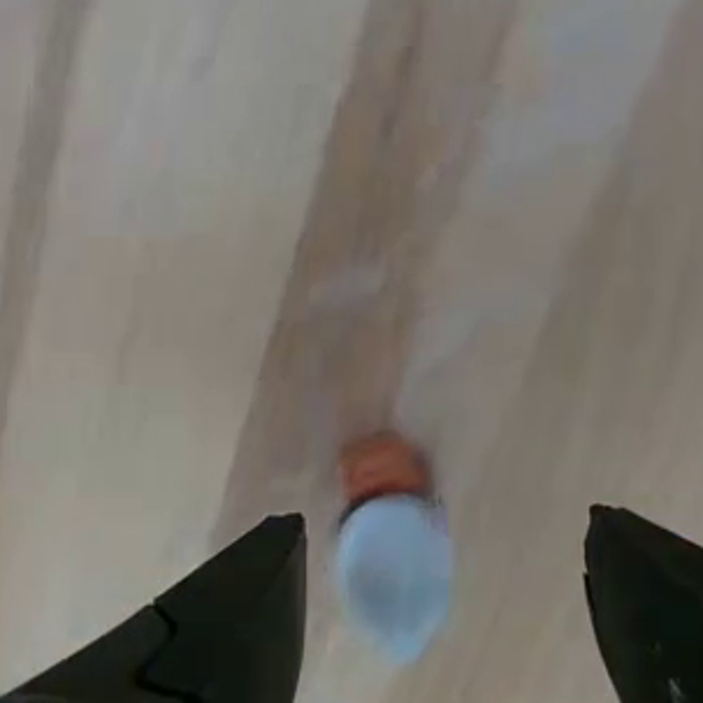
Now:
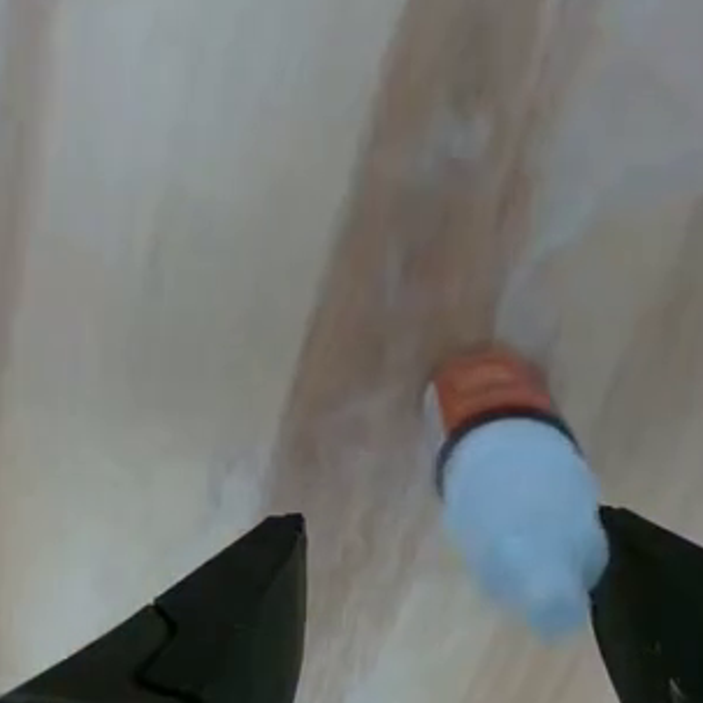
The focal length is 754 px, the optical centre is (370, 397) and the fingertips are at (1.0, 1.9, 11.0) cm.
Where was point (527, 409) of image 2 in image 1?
[411, 487]
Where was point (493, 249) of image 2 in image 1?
[389, 360]
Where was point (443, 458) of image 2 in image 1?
[344, 524]
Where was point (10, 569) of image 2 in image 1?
[0, 598]
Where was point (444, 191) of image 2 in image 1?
[352, 316]
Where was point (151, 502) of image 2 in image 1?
[121, 543]
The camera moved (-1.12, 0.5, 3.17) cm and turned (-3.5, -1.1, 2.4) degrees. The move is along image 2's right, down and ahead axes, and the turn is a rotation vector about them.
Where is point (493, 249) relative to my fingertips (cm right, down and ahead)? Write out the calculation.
Same point in image 1: (389, 360)
Lens distortion: small
Corrected for the turn = (389, 360) rotated by (3.5, 1.1, -2.4) degrees = (401, 313)
Shift in x = 401 - 493 = -92 px
Pixels from centre = 401 - 370 = 31 px
Depth = (focal length * move right - pixels from centre * move ahead) / shift = (754 * (-1.12) - 31 * 3.17) / (-92) = (-844.48 - 98.27) / (-92) = -942.75 / (-92) = 10.2 cm
Right of the camera = (x - centre x) * depth / focal length = (493 - 370) * 10.2 / 754 = 1.7 cm
Down from the camera = (y - centre y) * depth / focal length = (249 - 397) * 10.2 / 754 = -2.0 cm
Offset = (right, down, depth) - fingertips = (1.7, -2.0, 10.2) - (1.0, 1.9, 11.0) = (0.7, -3.9, -0.8) cm
If I closed now, would that point be between the fingertips? no
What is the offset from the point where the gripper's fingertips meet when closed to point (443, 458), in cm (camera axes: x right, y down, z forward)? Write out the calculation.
Same point in image 1: (344, 524)
Lens distortion: small
Corrected for the turn = (344, 524) rotated by (3.5, 1.1, -2.4) degrees = (363, 478)
Shift in x = 363 - 443 = -80 px
Pixels from centre = 363 - 370 = -7 px
Depth = (focal length * move right - pixels from centre * move ahead) / shift = (754 * (-1.12) - (-7) * 3.17) / (-80) = (-844.48 - (-22.19)) / (-80) = -822.29 / (-80) = 10.3 cm
Right of the camera = (x - centre x) * depth / focal length = (443 - 370) * 10.3 / 754 = 1.0 cm
Down from the camera = (y - centre y) * depth / focal length = (458 - 397) * 10.3 / 754 = 0.8 cm
Offset = (right, down, depth) - fingertips = (1.0, 0.8, 10.3) - (1.0, 1.9, 11.0) = (0.0, -1.1, -0.7) cm
If I closed now, would that point be between the fingertips? maybe
